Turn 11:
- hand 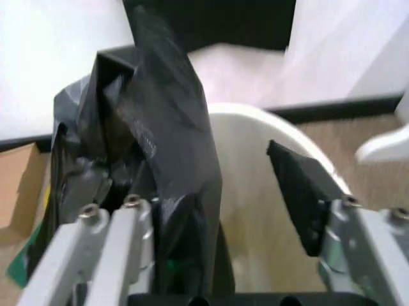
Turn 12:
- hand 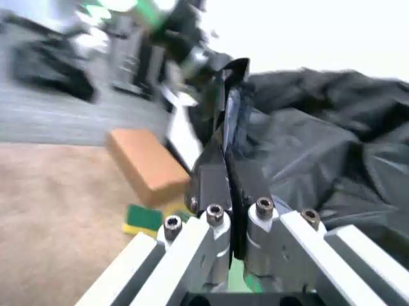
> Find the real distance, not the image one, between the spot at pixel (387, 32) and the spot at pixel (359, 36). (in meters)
Around 0.052 m, point to point.
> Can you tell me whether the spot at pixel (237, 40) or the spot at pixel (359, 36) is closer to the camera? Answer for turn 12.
Should be the spot at pixel (359, 36).
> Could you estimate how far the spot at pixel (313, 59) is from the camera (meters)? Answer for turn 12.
About 0.547 m.
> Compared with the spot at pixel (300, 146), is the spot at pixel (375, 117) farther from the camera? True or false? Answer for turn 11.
True
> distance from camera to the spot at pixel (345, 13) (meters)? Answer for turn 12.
0.496 m.
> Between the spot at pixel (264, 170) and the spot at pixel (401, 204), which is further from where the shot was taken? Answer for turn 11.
The spot at pixel (401, 204) is deeper.
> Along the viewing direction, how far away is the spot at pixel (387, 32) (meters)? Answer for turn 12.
Its depth is about 0.427 m.
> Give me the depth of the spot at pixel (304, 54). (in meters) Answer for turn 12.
Roughly 0.566 m from the viewpoint.
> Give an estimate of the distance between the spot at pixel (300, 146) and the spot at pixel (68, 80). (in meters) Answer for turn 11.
That's roughly 0.536 m.
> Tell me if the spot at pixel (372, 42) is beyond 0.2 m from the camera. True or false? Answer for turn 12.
True
